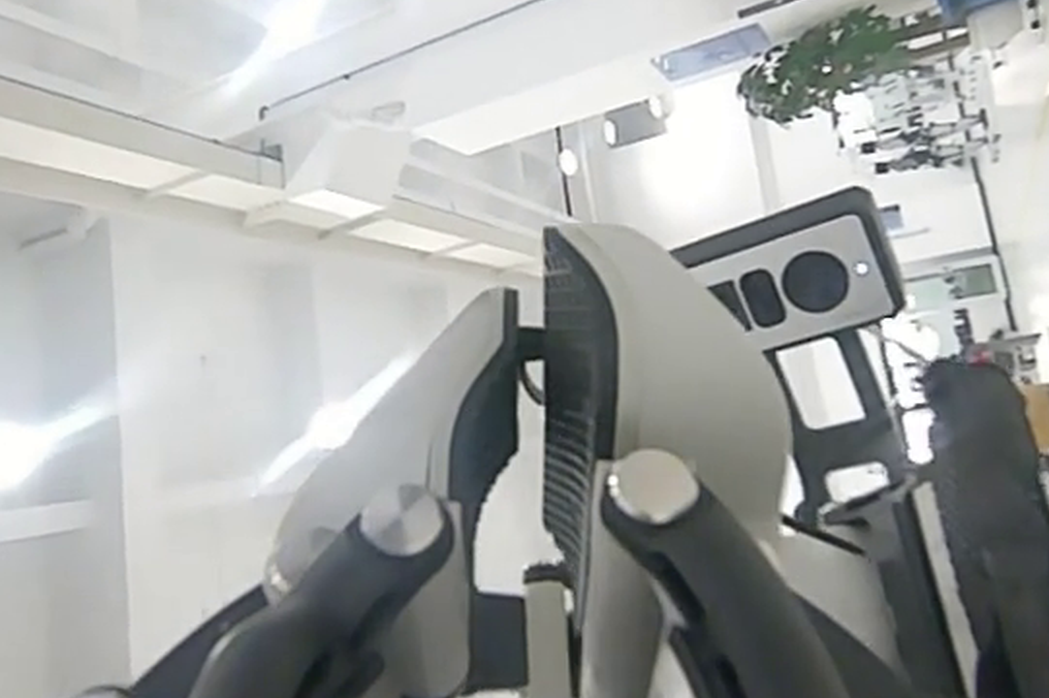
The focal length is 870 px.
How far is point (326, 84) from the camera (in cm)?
657.6
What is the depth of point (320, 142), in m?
5.974
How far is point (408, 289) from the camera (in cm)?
723.4
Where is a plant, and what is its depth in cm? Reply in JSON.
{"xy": [832, 59], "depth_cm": 556.2}
